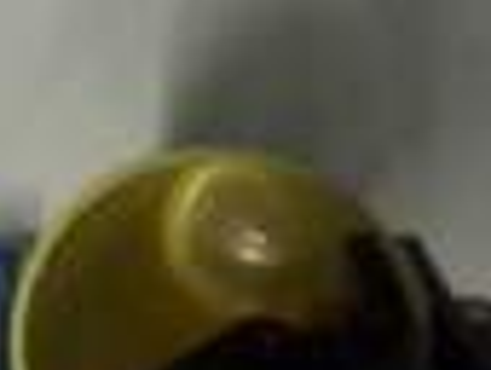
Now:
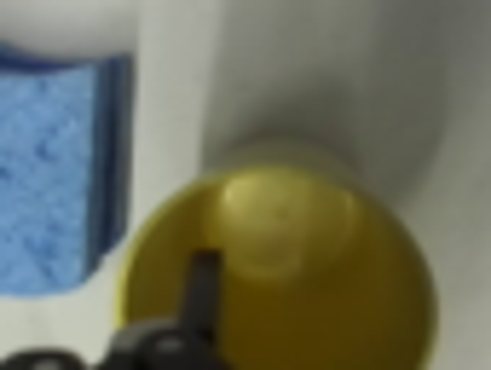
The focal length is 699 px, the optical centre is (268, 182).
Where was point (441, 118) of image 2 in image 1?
hidden
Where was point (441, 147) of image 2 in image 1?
hidden
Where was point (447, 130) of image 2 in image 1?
hidden
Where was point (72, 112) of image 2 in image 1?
out of view
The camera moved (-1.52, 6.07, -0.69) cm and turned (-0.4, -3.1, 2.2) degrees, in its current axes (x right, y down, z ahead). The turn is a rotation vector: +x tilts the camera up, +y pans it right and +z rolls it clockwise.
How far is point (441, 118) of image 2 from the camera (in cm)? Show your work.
Same point in image 1: hidden, so can't triangulate
Depth ~ 23.1 cm
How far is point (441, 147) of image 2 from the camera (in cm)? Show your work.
Same point in image 1: hidden, so can't triangulate
Depth ~ 23.3 cm
